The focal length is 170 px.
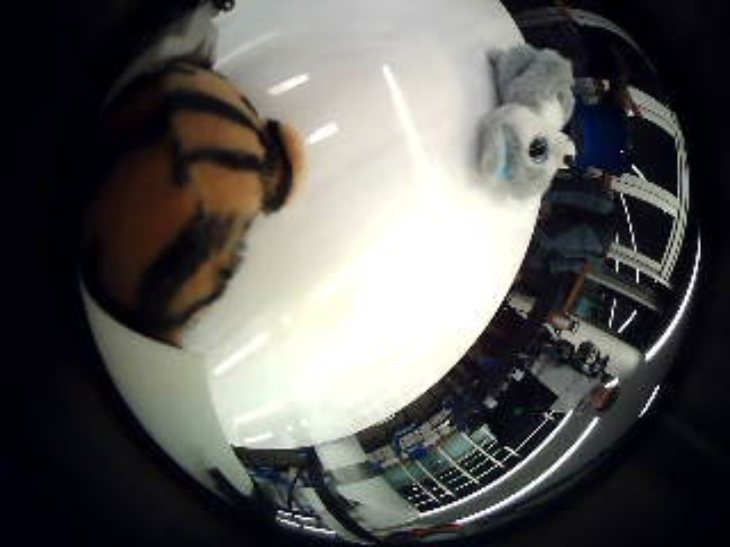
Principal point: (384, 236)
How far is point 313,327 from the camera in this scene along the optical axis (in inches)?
3.78

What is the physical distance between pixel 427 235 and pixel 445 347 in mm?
181

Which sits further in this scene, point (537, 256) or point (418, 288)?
point (537, 256)

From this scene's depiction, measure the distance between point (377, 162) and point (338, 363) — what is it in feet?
0.50

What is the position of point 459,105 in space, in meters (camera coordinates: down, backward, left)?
(-0.094, -0.102, -0.055)

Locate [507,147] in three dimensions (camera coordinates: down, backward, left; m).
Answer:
(-0.060, -0.095, -0.085)

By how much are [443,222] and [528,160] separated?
7.9 centimetres

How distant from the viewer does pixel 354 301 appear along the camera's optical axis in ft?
0.35

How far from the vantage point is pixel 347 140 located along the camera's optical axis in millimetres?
77

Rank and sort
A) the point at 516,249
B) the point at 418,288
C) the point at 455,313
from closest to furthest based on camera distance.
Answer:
the point at 418,288, the point at 455,313, the point at 516,249

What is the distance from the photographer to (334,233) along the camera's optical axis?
0.288 feet

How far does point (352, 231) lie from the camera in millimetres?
92

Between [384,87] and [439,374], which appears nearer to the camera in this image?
[384,87]

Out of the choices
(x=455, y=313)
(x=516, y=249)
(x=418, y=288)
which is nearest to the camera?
(x=418, y=288)

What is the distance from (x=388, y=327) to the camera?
0.422ft

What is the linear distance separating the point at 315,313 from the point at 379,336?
6.1 centimetres

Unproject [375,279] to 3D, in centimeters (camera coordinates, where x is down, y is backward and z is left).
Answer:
(3.1, -10.8, 0.7)

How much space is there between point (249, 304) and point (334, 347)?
69mm

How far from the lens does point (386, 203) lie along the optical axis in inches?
3.84

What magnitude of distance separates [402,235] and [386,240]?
12 mm

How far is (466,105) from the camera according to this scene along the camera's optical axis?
105 millimetres

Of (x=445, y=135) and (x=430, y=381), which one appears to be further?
(x=430, y=381)

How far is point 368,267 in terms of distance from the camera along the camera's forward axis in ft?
0.34
